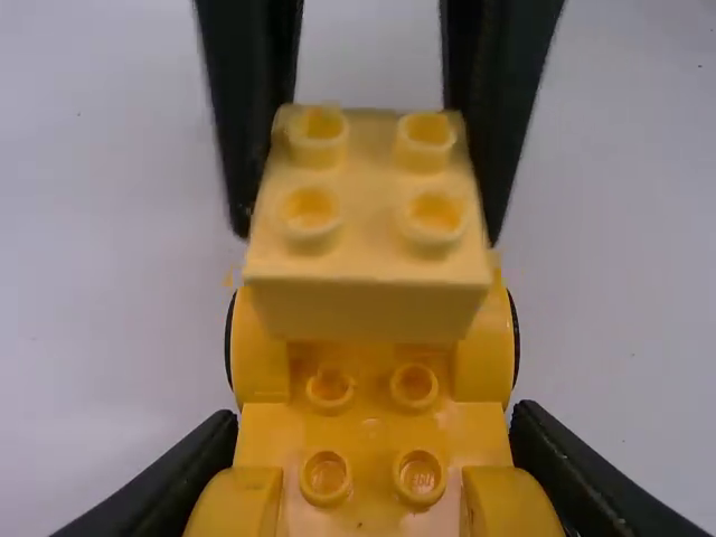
the pale-yellow plastic block at (369, 243) distance from lens: 5.9 cm
